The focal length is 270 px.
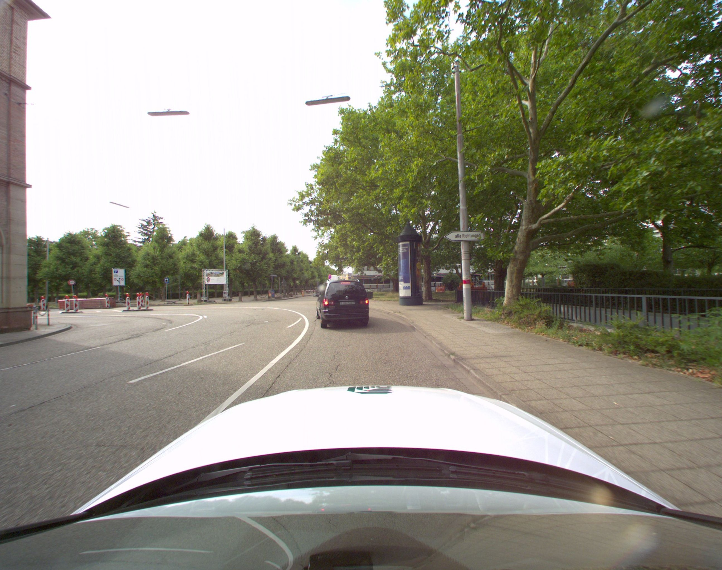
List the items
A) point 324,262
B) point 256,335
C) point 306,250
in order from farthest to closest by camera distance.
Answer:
point 306,250 > point 324,262 > point 256,335

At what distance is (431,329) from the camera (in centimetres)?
818

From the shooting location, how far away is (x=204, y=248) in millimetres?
35122

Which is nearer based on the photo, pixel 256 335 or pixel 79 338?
pixel 256 335

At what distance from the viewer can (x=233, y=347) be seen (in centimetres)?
685

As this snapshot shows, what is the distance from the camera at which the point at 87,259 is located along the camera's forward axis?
39.3m

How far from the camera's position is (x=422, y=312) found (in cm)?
1282

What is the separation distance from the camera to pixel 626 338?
4.61 m

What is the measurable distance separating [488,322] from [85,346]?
12184 mm

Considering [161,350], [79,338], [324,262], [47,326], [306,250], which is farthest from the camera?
[306,250]

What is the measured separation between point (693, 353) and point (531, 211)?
19.1 feet

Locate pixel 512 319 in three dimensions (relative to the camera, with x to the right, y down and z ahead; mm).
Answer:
(4443, 1090, 8184)

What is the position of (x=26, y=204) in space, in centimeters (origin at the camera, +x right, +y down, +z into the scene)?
(-1411, -324, 1124)

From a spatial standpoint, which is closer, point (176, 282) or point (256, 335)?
point (256, 335)

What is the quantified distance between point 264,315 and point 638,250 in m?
27.3

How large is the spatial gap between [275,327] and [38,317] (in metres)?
10.5

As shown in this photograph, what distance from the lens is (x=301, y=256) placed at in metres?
58.1

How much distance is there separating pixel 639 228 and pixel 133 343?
28.7 m

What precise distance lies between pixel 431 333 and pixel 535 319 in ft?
9.92

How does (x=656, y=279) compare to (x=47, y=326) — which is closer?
(x=656, y=279)

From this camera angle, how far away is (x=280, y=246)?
142 ft

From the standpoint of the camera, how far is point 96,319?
17560mm

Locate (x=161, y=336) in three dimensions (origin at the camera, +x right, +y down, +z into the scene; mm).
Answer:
(-6997, 1789, 9248)
